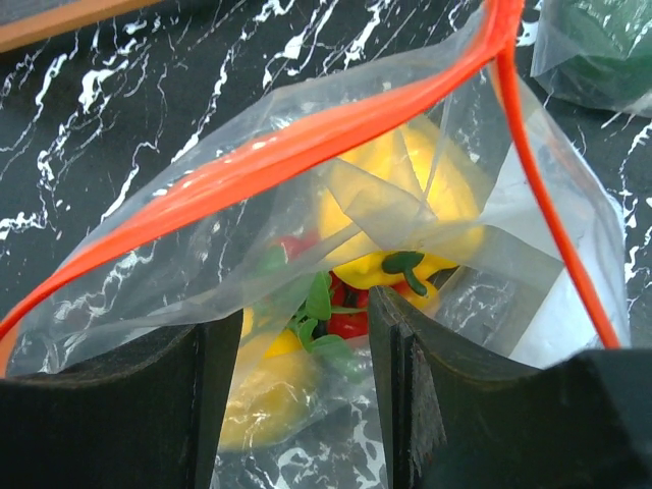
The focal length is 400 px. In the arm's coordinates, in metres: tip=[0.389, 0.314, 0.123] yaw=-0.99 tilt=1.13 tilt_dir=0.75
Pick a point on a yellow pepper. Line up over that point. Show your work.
Yellow pepper: pixel (381, 158)
Spot straight below the gripper: (355, 308)
Gap right in the image ≈ 0.026 m
Gap up in the image ≈ 0.064 m
Image right, in the arm's axes = (cos(yaw), sin(yaw)) = (cos(-0.99), sin(-0.99)) = (0.549, -0.836)
Image up, in the arm's axes = (-sin(yaw), cos(yaw)) = (0.836, 0.549)
Move = gap right × image right + gap up × image up = 0.026 × (0.549, -0.836) + 0.064 × (0.836, 0.549) = (0.068, 0.013) m
New position = tip + move = (0.389, 0.314) + (0.068, 0.013) = (0.457, 0.327) m
Distance to move = √(0.068² + 0.013²) = 0.069 m
Lined up before moving (within 0.02 m)? 0.069 ≥ 0.02, so no
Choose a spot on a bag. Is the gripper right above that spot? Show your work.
Bag: pixel (592, 61)
Spot straight below the gripper: (355, 308)
Gap right in the image ≈ 0.123 m
Gap up in the image ≈ 0.109 m
Image right, in the arm's axes = (cos(yaw), sin(yaw)) = (cos(-0.99), sin(-0.99)) = (0.549, -0.836)
Image up, in the arm's axes = (-sin(yaw), cos(yaw)) = (0.836, 0.549)
Move = gap right × image right + gap up × image up = 0.123 × (0.549, -0.836) + 0.109 × (0.836, 0.549) = (0.159, -0.043) m
New position = tip + move = (0.389, 0.314) + (0.159, -0.043) = (0.548, 0.271) m
Distance to move = √(0.159² + (-0.043)²) = 0.165 m
Lined up (within 0.02 m)? 0.165 ≥ 0.02, so no
